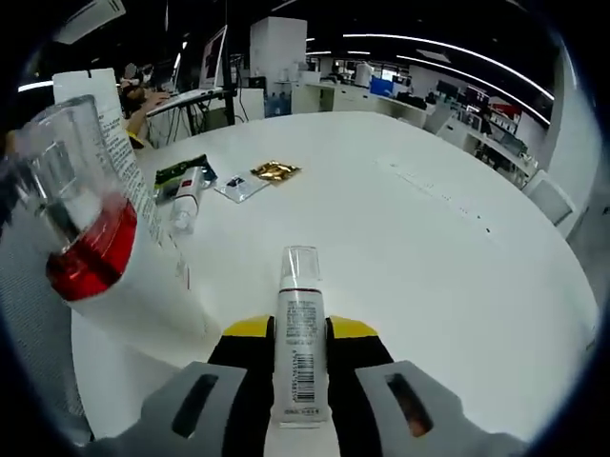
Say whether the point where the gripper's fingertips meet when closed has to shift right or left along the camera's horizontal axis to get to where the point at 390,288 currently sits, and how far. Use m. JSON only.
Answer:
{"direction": "right", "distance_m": 0.072}

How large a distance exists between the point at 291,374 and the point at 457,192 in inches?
16.58

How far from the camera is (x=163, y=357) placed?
0.11 meters

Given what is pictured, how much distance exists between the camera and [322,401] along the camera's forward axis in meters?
0.07

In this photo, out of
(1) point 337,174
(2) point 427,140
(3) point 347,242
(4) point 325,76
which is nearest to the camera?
(3) point 347,242

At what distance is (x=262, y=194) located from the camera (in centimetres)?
27.5

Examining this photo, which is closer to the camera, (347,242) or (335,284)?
(335,284)

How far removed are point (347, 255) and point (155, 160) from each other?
20.15 inches

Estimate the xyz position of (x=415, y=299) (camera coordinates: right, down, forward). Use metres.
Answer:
(0.107, 0.066, 0.161)

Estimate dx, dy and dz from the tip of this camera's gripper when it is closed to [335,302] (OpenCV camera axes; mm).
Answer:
(18, 7, 35)

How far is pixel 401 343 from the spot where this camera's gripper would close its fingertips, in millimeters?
80

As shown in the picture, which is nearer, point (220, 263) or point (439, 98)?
point (220, 263)

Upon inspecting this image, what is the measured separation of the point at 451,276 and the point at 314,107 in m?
3.91

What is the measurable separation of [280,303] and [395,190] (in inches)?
10.47

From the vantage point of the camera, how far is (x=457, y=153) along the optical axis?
1.784 ft

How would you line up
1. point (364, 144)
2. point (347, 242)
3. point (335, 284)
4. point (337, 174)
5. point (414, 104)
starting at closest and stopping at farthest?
point (335, 284), point (347, 242), point (337, 174), point (364, 144), point (414, 104)

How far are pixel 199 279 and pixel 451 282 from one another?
262 millimetres

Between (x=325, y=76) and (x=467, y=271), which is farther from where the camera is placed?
(x=325, y=76)

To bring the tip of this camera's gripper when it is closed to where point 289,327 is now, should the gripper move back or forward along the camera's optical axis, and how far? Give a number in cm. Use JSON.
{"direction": "back", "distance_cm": 2.8}

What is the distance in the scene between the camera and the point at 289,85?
3255 millimetres

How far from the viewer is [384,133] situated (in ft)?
1.84

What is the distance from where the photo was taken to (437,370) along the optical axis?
10.8 centimetres

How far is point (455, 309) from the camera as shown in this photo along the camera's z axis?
0.15 meters

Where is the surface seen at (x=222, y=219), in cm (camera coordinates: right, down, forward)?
(-9.8, -1.3, 23.6)

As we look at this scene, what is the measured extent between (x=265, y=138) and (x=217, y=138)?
5.64 inches

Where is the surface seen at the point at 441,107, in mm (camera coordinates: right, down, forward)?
(1368, -1202, 1343)

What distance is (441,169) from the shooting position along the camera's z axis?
38.9 centimetres
